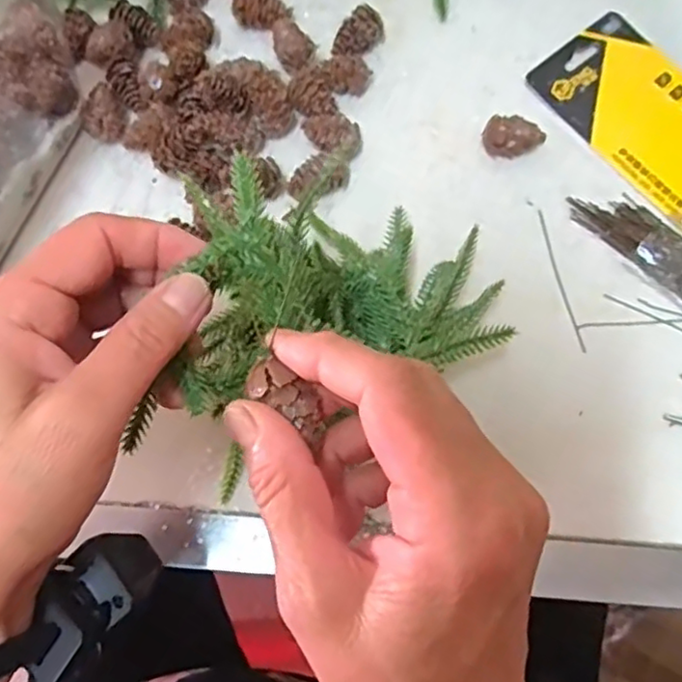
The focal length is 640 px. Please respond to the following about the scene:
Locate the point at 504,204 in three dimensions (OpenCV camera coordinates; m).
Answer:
(0.096, -0.080, 0.388)

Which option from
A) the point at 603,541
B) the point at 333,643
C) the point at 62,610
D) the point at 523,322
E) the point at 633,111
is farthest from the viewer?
the point at 633,111

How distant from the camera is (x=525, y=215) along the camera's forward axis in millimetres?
385

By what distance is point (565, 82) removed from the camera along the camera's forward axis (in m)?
0.411

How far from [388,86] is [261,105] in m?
0.084

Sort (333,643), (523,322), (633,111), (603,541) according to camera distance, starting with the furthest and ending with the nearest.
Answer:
1. (633,111)
2. (523,322)
3. (603,541)
4. (333,643)

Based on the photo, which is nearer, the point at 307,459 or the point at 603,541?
the point at 307,459

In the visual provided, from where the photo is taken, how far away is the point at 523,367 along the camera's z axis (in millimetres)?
356

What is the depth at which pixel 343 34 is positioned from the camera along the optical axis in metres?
0.405

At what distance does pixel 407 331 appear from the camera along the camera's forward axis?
302 mm

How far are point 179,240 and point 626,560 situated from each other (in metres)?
0.267

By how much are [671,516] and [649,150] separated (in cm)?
21.4

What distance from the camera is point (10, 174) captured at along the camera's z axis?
34.8 centimetres

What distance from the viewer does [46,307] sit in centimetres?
19.3

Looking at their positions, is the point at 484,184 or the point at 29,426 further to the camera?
the point at 484,184

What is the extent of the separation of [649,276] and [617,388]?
6.7cm

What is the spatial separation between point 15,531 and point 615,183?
362 millimetres

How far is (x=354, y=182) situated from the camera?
39.2 centimetres

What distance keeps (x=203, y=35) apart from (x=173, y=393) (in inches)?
11.12

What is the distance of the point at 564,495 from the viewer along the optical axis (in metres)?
0.335

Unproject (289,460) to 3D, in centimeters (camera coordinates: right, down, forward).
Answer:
(-1.5, 3.4, 18.0)

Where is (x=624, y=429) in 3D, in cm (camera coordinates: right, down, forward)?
(15.0, 4.7, 34.6)

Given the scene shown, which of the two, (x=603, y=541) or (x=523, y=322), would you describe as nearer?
(x=603, y=541)
